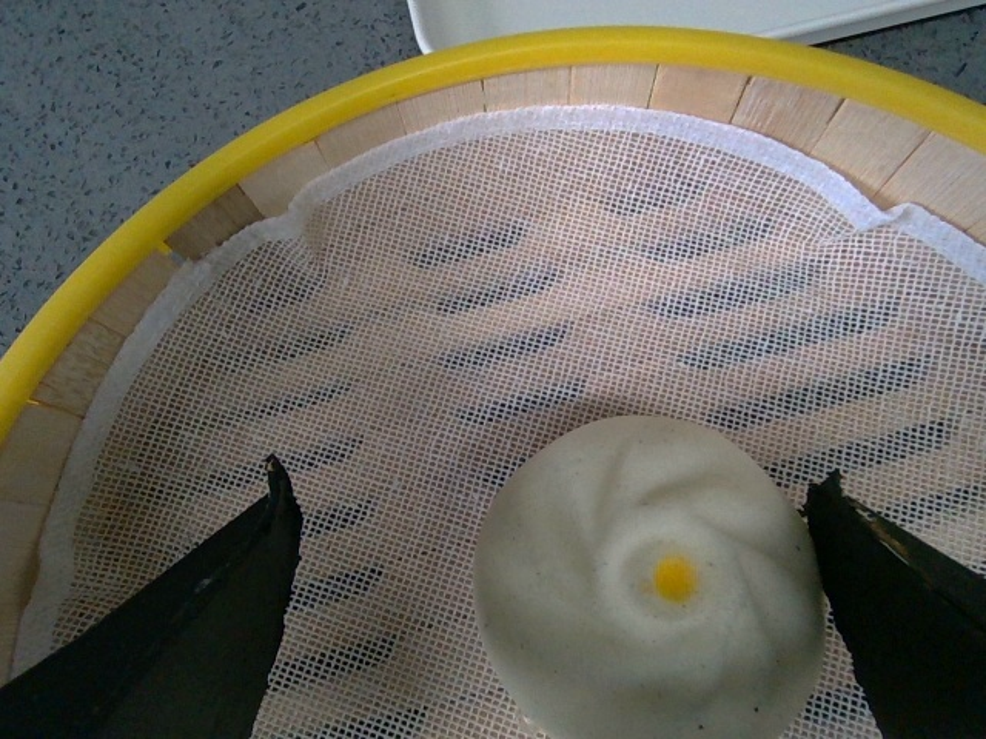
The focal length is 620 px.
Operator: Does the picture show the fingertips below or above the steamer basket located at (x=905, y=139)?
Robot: Below
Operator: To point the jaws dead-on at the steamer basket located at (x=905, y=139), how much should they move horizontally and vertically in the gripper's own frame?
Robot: Right 0.07 meters / up 0.05 meters
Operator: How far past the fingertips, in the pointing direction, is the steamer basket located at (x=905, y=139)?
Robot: 0.04 meters
